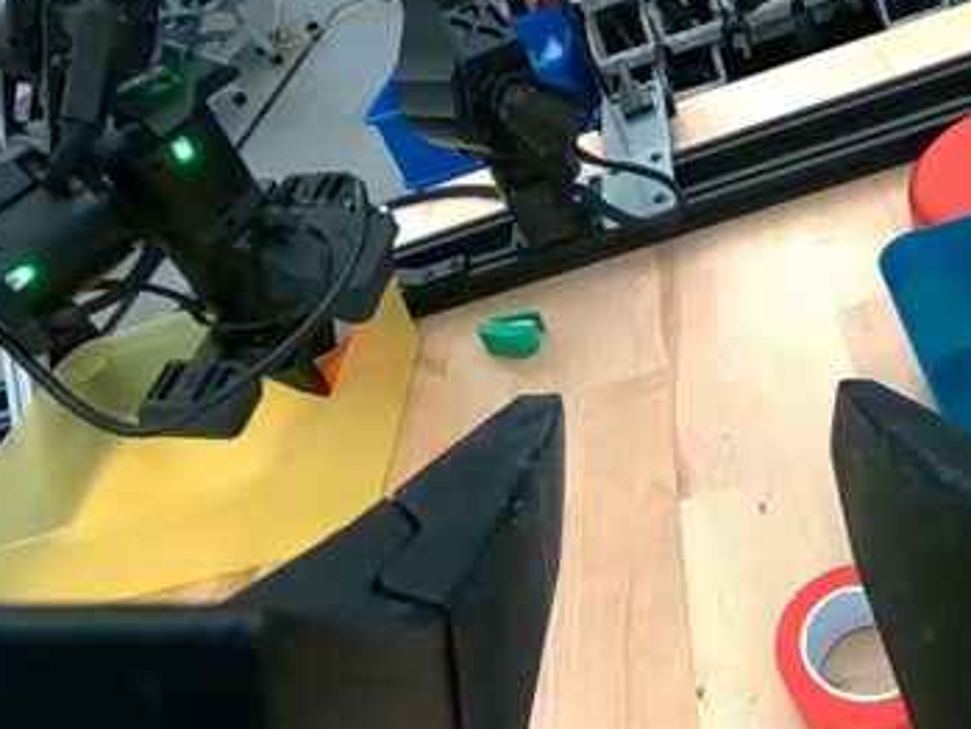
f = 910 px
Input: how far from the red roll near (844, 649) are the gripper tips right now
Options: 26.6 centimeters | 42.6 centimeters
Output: 26.6 centimeters
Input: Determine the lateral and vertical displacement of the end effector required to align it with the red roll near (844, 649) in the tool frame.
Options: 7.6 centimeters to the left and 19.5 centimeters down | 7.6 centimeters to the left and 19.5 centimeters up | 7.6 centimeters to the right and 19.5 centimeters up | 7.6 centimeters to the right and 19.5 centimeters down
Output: 7.6 centimeters to the right and 19.5 centimeters down
